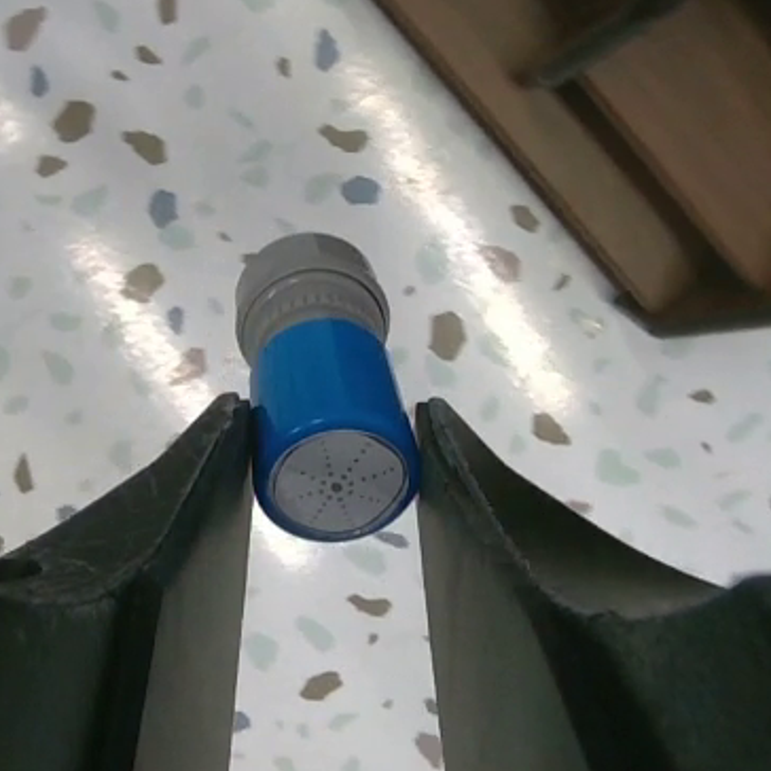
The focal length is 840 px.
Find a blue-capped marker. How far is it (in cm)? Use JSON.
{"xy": [337, 460], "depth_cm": 12.8}
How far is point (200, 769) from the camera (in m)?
0.089
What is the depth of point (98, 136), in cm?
33.8
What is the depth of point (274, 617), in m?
0.380
